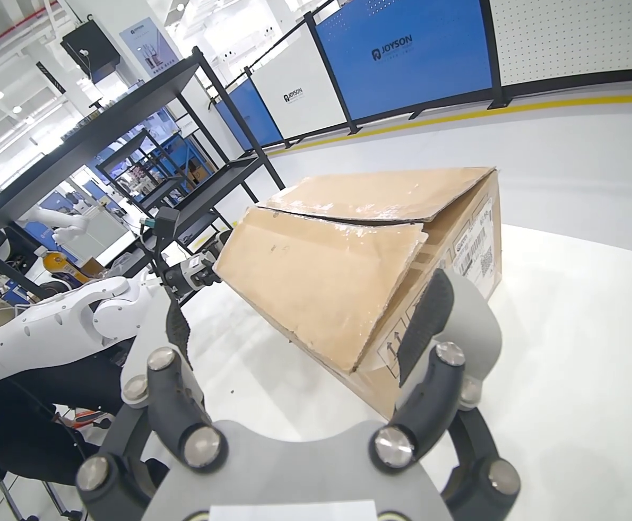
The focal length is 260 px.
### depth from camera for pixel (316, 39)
97.7 in.

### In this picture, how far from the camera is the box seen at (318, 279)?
9.6 in.

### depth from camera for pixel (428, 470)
9.4 in.

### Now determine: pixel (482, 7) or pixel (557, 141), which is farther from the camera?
Pixel (482, 7).

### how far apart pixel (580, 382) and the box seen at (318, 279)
10.3 in.

